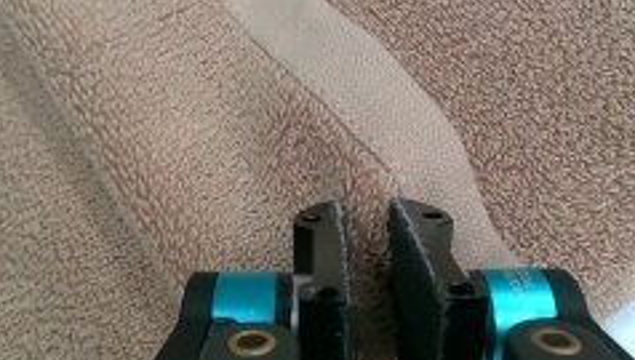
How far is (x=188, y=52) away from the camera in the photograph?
0.523 feet

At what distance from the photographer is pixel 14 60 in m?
0.17

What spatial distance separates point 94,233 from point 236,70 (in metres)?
0.06

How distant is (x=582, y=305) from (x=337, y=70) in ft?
0.29

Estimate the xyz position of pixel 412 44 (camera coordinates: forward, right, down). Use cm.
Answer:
(14.9, 2.4, -3.4)

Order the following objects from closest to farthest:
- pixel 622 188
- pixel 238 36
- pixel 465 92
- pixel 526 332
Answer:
pixel 526 332 < pixel 622 188 < pixel 465 92 < pixel 238 36

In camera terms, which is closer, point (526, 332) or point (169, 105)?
point (526, 332)

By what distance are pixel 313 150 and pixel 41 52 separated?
86 mm

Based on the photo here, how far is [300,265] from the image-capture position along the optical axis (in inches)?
3.88

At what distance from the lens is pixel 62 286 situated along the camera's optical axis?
0.13m

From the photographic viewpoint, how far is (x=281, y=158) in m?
0.13

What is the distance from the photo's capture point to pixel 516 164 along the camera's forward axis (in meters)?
0.12

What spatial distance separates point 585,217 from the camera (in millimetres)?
107

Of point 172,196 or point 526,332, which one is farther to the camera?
point 172,196

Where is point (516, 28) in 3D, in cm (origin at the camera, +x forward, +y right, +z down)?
(14.5, 4.8, -3.7)

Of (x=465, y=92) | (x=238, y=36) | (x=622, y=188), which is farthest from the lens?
(x=238, y=36)

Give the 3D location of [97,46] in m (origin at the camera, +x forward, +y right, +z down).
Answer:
(0.160, -0.060, -0.036)

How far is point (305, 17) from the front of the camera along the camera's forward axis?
16.4 centimetres

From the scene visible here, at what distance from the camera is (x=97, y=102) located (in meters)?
0.15

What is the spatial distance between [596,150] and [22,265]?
0.13 meters

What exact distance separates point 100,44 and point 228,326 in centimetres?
11.5

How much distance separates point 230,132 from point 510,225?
0.221ft

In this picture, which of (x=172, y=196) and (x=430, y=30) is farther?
(x=430, y=30)
